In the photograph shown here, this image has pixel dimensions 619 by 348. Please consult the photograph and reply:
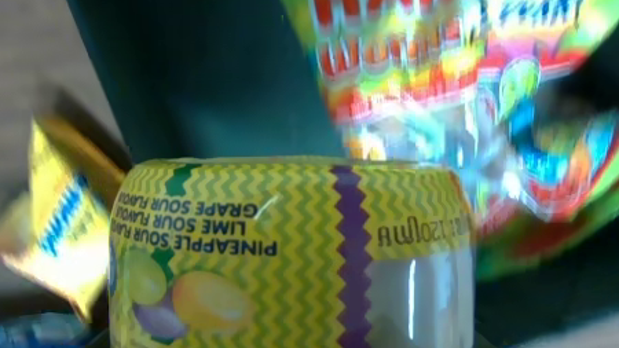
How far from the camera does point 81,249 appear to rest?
0.544 ft

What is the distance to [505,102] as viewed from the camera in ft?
0.593

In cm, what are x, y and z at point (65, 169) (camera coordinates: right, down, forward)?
(-9.3, -0.2, 16.4)

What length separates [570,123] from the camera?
7.33 inches

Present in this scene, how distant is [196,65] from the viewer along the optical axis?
0.192 meters

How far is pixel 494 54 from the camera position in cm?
17.2

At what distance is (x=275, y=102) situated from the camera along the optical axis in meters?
0.201

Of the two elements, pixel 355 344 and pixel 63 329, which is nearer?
pixel 355 344

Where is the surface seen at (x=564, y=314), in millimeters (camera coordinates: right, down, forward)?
(92, 51, 166)

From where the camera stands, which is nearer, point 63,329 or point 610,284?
point 610,284

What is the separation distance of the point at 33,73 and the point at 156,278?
170 millimetres

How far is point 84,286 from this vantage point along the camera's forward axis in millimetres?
176

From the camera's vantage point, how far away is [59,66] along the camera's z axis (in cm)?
18.5

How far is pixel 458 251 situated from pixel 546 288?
13.9cm

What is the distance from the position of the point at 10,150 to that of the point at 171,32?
3.51 inches

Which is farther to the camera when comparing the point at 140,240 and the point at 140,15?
the point at 140,15
